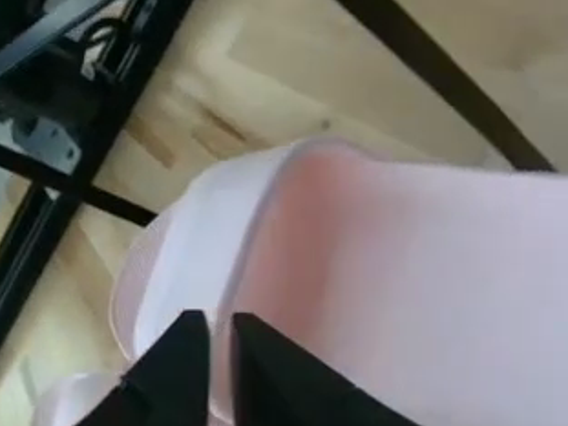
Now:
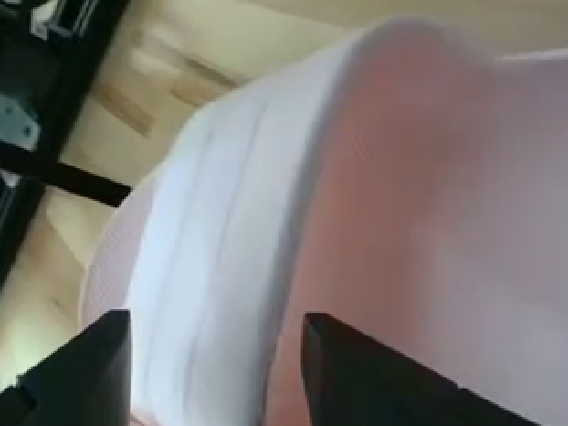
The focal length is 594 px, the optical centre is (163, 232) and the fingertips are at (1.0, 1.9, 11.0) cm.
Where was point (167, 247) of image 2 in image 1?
[172, 267]
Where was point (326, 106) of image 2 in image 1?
[273, 189]
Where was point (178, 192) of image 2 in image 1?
[184, 229]
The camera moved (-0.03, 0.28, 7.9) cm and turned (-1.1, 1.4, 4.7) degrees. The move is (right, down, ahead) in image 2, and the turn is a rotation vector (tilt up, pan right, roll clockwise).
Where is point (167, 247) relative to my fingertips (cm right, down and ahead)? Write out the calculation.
Same point in image 1: (172, 267)
Lens distortion: small
Corrected for the turn = (172, 267) rotated by (1.1, -1.4, -4.7) degrees = (160, 255)
Parallax in y = 255 - 247 = 8 px, too small to triangulate
Depth: about 13.6 cm
Right of the camera = (x - centre x) * depth / focal length = (167 - 163) * 13.6 / 594 = 0.1 cm
Down from the camera = (y - centre y) * depth / focal length = (247 - 232) * 13.6 / 594 = 0.3 cm
From the fingertips = (right, down, depth) - fingertips = (0.1, 0.3, 13.6) - (1.0, 1.9, 11.0) = (-0.9, -1.6, 2.6) cm
If I closed now, would that point be between the fingertips? no
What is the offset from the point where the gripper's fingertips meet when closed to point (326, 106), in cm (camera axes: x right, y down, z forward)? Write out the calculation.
Same point in image 1: (273, 189)
Lens distortion: small
Corrected for the turn = (273, 189) rotated by (1.1, -1.4, -4.7) degrees = (254, 169)
Parallax in x = 254 - 326 = -72 px
Pixels from centre = 254 - 163 = 91 px
Depth = (focal length * move right - pixels from centre * move ahead) / parallax = (594 * (-0.03) - 91 * 7.9) / (-72) = (-17.82 - 718.9) / (-72) = -736.72 / (-72) = 10.2 cm
Right of the camera = (x - centre x) * depth / focal length = (326 - 163) * 10.2 / 594 = 2.8 cm
Down from the camera = (y - centre y) * depth / focal length = (106 - 232) * 10.2 / 594 = -2.2 cm
From the fingertips = (right, down, depth) - fingertips = (2.8, -2.2, 10.2) - (1.0, 1.9, 11.0) = (1.8, -4.1, -0.8) cm
If I closed now, would that point be between the fingertips? no
